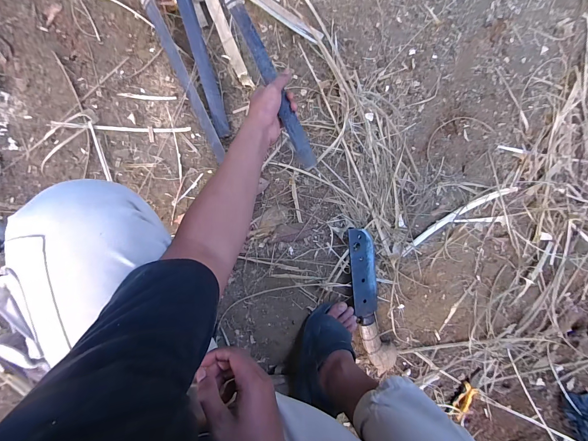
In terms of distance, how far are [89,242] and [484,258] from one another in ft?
2.786

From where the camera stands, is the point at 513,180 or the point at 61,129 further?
the point at 513,180

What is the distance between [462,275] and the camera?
74.2 cm

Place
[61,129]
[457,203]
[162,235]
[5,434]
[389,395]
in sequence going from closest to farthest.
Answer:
1. [5,434]
2. [162,235]
3. [389,395]
4. [61,129]
5. [457,203]

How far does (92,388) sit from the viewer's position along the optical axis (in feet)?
0.504

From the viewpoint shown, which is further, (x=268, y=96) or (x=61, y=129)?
(x=61, y=129)

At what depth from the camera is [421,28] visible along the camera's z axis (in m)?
0.690

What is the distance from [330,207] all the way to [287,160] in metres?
0.152

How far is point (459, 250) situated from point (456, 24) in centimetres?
55.5

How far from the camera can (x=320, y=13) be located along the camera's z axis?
2.157ft

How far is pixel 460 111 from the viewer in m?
0.713

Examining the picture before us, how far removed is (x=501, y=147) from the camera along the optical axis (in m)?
0.730

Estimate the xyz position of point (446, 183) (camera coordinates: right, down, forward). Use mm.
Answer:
(377, -92, 709)

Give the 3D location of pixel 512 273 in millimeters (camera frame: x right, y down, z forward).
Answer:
(579, 140, 759)

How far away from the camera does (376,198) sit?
2.214ft

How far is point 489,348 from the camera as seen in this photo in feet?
2.535

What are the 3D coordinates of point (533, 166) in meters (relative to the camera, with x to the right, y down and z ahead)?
(0.619, -0.141, 0.743)

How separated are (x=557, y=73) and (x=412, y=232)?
1.874 ft

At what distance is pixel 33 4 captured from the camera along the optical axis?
596 mm

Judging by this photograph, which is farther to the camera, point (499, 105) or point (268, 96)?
point (499, 105)

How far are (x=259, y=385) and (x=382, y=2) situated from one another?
816 millimetres

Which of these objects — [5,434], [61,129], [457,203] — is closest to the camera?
[5,434]

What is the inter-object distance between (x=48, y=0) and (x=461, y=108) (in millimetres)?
953
